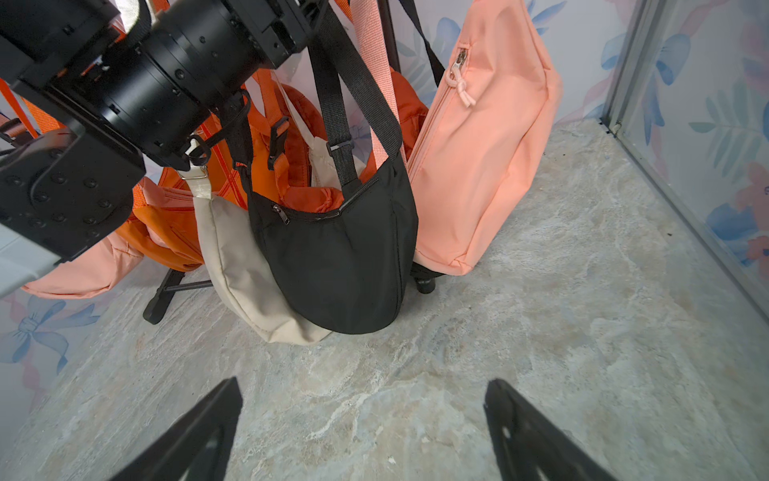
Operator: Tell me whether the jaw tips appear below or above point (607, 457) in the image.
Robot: above
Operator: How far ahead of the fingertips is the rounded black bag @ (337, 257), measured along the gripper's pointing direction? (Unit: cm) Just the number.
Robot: 22.9
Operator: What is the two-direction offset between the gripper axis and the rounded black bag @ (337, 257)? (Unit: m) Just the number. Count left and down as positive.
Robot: [0.040, 0.079]
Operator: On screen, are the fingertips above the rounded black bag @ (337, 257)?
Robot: no
